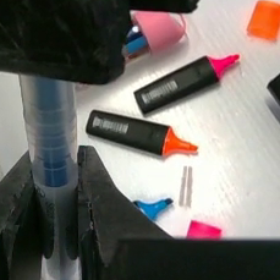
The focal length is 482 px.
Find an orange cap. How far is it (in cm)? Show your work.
Pixel: (268, 19)
Edge pixels: (260, 40), (272, 1)
Span in pixels = √((272 - 260)² + (40 - 1)²) = 41 px
True span ≈ 3.6 cm
Depth = focal length · true span / span in pixels = 482 · 3.6 / 41 = 42.3 cm
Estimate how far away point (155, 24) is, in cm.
42.5
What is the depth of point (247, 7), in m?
0.448
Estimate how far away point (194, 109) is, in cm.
42.9
